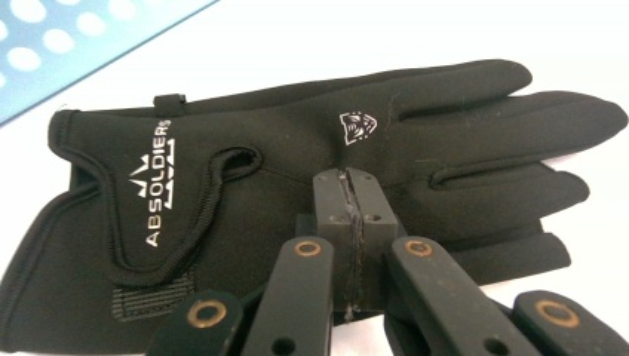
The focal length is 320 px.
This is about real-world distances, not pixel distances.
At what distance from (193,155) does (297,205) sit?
3.6 cm

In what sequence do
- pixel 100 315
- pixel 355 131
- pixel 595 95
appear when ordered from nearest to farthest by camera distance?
pixel 100 315, pixel 355 131, pixel 595 95

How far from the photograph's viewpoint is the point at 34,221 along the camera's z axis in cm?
9.4

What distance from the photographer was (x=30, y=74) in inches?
5.51

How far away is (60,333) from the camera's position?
0.283 ft

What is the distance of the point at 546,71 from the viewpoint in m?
0.151

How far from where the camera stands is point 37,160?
0.139 m

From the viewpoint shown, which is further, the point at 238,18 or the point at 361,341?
the point at 238,18

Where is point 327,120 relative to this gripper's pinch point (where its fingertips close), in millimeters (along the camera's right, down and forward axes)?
(-4, -26, 0)

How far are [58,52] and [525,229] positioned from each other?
19.6cm

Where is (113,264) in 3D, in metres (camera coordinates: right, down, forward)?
(-0.056, 0.024, 0.089)

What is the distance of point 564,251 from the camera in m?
0.104

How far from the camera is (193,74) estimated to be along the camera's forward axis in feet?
0.512

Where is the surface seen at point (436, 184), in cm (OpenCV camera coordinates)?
(4.0, 0.2, 10.5)

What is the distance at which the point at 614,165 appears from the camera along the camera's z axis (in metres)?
0.129

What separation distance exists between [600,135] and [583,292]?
0.055 m

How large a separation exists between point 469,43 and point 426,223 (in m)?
0.109

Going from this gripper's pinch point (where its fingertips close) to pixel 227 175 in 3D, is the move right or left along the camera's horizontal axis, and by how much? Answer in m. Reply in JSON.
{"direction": "left", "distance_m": 0.036}

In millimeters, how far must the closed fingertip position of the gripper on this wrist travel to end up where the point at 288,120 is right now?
32

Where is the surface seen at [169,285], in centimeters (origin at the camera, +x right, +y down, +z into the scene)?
(-4.0, 3.0, 9.0)

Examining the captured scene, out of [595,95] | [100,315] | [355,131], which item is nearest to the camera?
[100,315]

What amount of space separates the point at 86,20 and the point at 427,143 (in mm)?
153

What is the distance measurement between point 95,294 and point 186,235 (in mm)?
28

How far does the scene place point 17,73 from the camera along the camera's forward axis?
13.6 centimetres

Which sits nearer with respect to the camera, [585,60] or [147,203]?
[147,203]

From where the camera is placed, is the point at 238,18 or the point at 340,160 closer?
the point at 340,160

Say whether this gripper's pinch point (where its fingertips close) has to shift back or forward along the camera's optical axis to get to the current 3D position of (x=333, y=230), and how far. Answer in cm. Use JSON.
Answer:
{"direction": "back", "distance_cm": 3.6}
